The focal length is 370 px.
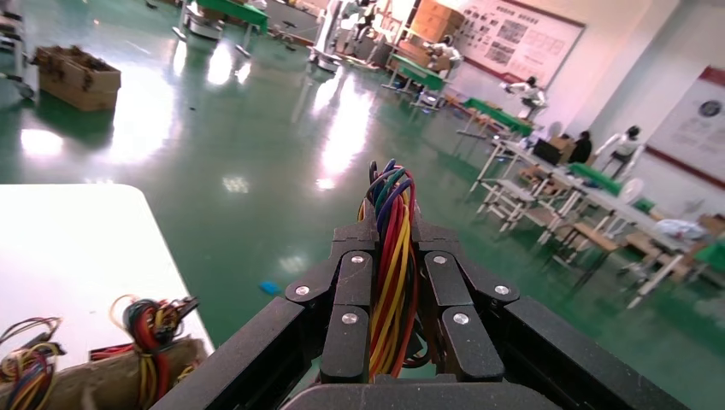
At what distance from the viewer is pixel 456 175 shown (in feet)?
15.573

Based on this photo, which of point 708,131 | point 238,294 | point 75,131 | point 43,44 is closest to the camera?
point 238,294

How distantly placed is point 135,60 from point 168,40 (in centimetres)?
110.8

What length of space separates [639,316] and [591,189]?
1.280 metres

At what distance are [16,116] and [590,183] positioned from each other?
4.699 meters

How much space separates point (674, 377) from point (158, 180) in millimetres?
3874

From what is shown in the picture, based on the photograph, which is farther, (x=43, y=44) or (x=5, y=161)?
(x=43, y=44)

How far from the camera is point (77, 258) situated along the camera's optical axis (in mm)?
745

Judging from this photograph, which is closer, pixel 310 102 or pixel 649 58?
pixel 310 102

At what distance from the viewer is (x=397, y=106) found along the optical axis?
6.736 meters

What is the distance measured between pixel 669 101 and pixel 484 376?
297.49 inches

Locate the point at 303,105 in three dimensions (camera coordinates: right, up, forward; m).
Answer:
(-0.743, 1.260, 4.522)

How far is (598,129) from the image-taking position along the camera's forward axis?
6359mm

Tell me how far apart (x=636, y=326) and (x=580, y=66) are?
4.847 meters

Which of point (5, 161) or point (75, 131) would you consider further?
point (75, 131)

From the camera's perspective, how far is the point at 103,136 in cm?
229.9

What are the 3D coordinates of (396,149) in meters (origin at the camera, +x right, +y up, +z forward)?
(0.381, 0.730, 4.592)

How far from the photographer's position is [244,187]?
8.146 ft

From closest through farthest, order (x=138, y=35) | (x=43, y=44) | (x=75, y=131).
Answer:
(x=75, y=131) < (x=43, y=44) < (x=138, y=35)

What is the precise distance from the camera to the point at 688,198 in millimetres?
5802

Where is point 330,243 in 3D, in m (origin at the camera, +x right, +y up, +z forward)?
(-0.221, -0.215, 2.377)

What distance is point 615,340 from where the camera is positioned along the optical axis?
290.4 cm

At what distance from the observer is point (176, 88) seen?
335.4 centimetres
